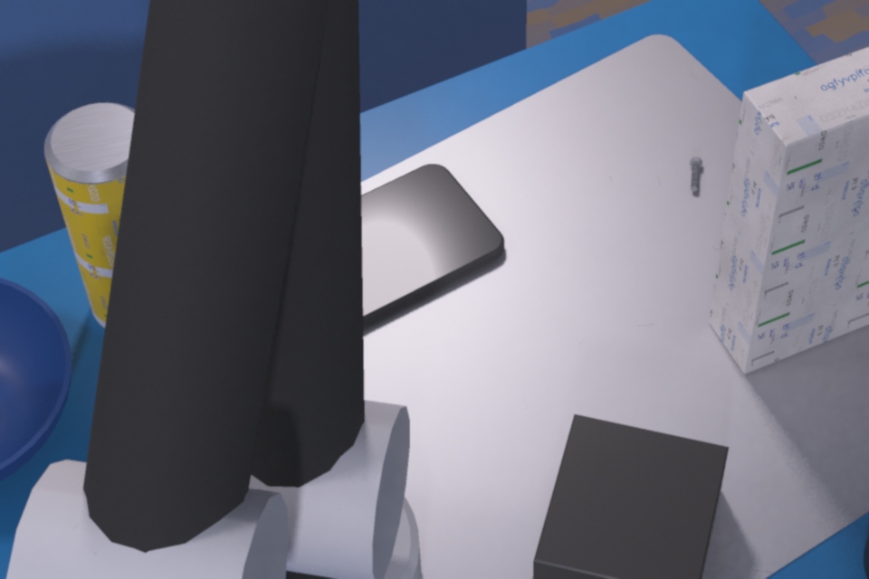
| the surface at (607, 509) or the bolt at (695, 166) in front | surface at (607, 509) |
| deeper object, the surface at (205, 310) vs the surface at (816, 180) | surface at (816, 180) |
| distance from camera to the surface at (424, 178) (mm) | 1017 |
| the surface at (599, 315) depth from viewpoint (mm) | 964 |
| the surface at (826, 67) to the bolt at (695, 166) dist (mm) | 201 |
